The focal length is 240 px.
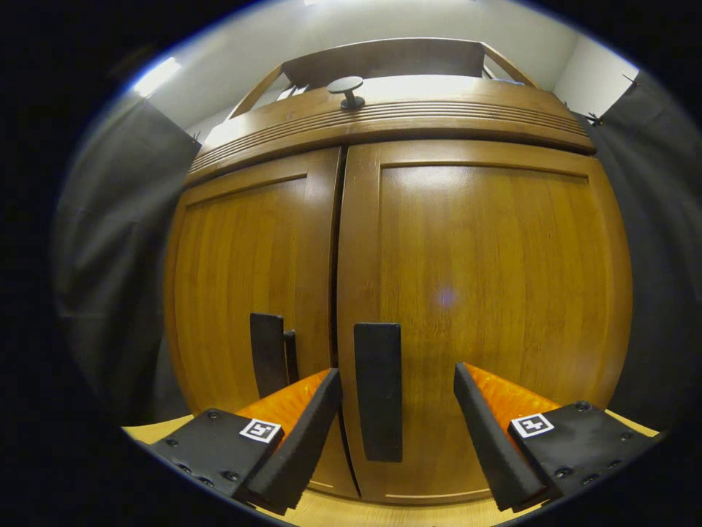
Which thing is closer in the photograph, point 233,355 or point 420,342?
point 420,342

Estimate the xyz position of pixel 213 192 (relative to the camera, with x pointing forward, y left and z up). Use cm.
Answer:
(26.1, 18.8, 10.5)

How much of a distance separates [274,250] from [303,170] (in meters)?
0.095

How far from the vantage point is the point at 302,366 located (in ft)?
0.633

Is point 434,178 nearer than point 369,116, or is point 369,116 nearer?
point 434,178

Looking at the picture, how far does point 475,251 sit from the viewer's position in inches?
6.17

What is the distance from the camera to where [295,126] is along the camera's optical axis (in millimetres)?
236

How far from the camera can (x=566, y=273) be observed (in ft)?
0.418

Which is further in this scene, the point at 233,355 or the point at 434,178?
the point at 233,355

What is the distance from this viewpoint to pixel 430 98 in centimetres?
19.2

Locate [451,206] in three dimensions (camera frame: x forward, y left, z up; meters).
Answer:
(0.168, -0.078, 0.052)

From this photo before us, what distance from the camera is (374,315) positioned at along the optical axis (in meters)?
0.174

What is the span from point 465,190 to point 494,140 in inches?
3.32

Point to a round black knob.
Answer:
(346,89)

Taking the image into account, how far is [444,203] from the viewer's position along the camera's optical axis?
0.170 m

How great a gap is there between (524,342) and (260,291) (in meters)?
0.236

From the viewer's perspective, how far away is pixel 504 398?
7.8 cm

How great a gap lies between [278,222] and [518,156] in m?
0.240
